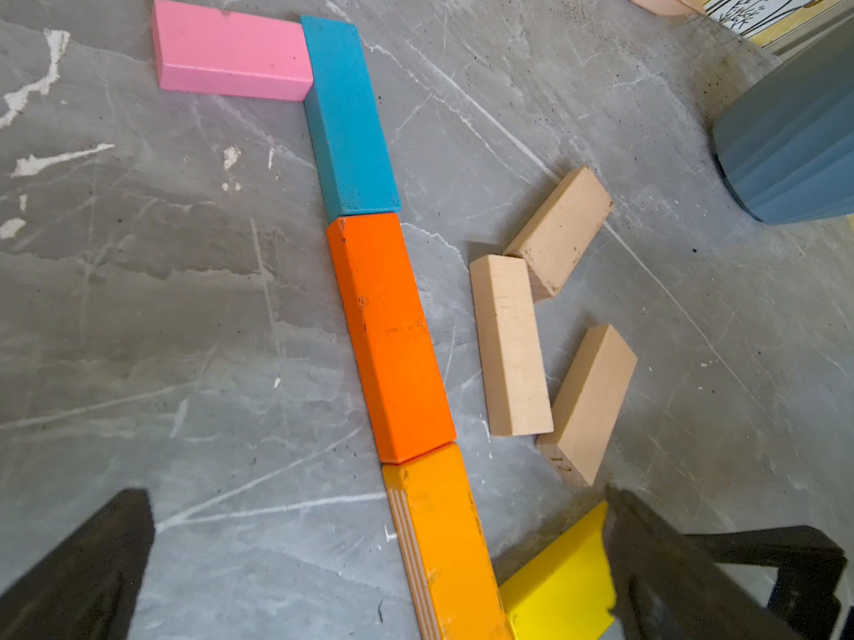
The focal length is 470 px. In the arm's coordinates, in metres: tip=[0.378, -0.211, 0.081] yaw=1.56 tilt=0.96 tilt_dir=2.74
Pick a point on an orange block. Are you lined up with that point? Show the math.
Orange block: pixel (376, 279)
Going straight down, the gripper lands at: (264, 494)
Gap right in the image: about 0.034 m
Gap up in the image: about 0.071 m
Image right, in the arm's axes = (cos(yaw), sin(yaw)) = (cos(1.56), sin(1.56)) = (0.011, 1.000)
Image up, in the arm's axes = (-sin(yaw), cos(yaw)) = (-1.000, 0.011)
Move = gap right * image right + gap up * image up = 0.034 * (0.011, 1.000) + 0.071 * (-1.000, 0.011) = (-0.071, 0.035) m
New position = tip + move = (0.378, -0.211) + (-0.071, 0.035) = (0.307, -0.176) m
Distance to move = sqrt((-0.071)^2 + 0.035^2) = 0.079 m
Lined up (within 0.02 m)? 0.079 >= 0.02, so no
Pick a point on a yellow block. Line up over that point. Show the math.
Yellow block: pixel (560, 590)
Going straight down, the gripper lands at: (264, 494)
Gap right in the image: about 0.116 m
Gap up in the image: about -0.035 m
Image right, in the arm's axes = (cos(yaw), sin(yaw)) = (cos(1.56), sin(1.56)) = (0.011, 1.000)
Image up, in the arm's axes = (-sin(yaw), cos(yaw)) = (-1.000, 0.011)
Move = gap right * image right + gap up * image up = 0.116 * (0.011, 1.000) + (-0.035) * (-1.000, 0.011) = (0.036, 0.116) m
New position = tip + move = (0.378, -0.211) + (0.036, 0.116) = (0.414, -0.095) m
Distance to move = sqrt(0.036^2 + 0.116^2) = 0.121 m
Lined up already (within 0.02 m)? 0.121 >= 0.02, so no
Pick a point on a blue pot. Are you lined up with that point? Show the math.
Blue pot: pixel (837, 138)
Going straight down, the gripper lands at: (264, 494)
Gap right in the image: about 0.361 m
Gap up in the image: about 0.200 m
Image right, in the arm's axes = (cos(yaw), sin(yaw)) = (cos(1.56), sin(1.56)) = (0.011, 1.000)
Image up, in the arm's axes = (-sin(yaw), cos(yaw)) = (-1.000, 0.011)
Move = gap right * image right + gap up * image up = 0.361 * (0.011, 1.000) + 0.200 * (-1.000, 0.011) = (-0.196, 0.363) m
New position = tip + move = (0.378, -0.211) + (-0.196, 0.363) = (0.182, 0.152) m
Distance to move = sqrt((-0.196)^2 + 0.363^2) = 0.413 m
Lined up (within 0.02 m)? 0.413 >= 0.02, so no
